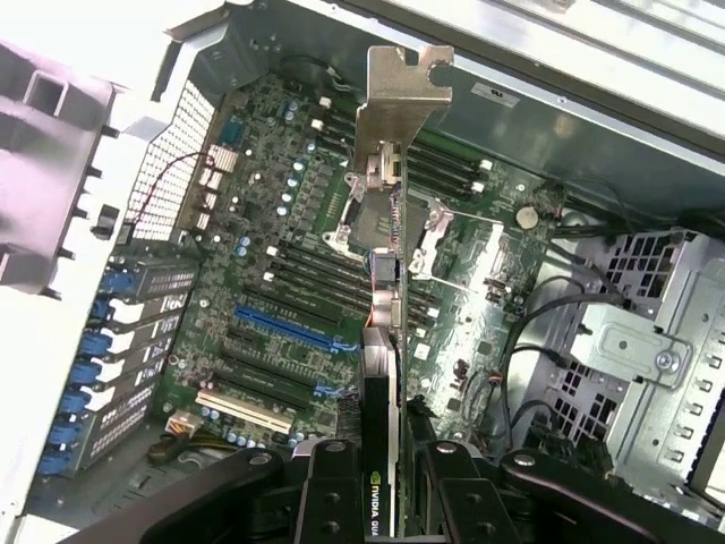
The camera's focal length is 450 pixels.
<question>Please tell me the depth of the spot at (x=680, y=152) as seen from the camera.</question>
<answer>10.0 in</answer>
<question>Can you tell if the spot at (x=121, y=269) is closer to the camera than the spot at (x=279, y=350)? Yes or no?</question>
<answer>yes</answer>
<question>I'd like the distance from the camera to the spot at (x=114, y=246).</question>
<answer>9.7 in</answer>
